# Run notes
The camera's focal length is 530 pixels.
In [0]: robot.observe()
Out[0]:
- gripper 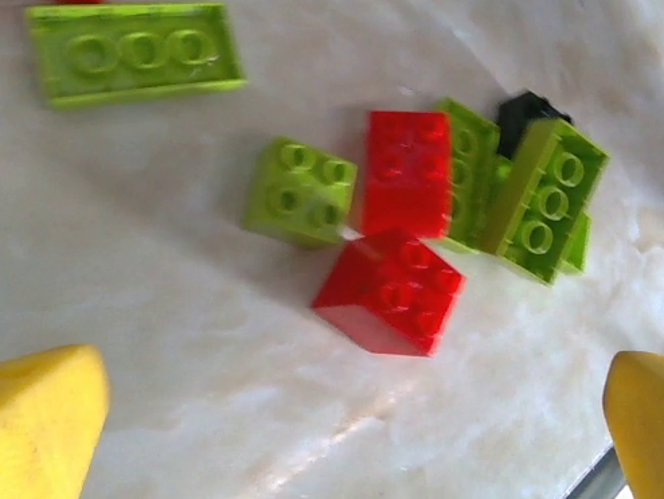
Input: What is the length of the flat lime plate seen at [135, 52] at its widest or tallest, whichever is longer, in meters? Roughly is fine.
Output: Approximately 0.06 m
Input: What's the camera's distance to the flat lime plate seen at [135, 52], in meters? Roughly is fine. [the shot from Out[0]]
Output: Approximately 0.18 m
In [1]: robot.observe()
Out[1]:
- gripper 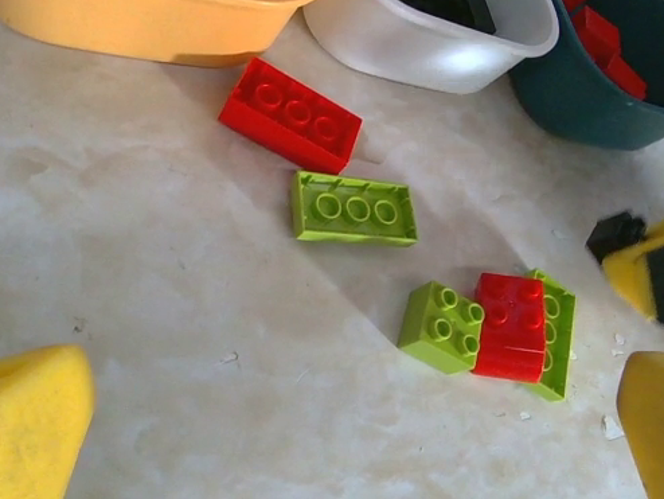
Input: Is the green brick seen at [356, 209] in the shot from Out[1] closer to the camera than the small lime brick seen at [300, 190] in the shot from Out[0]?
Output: Nope
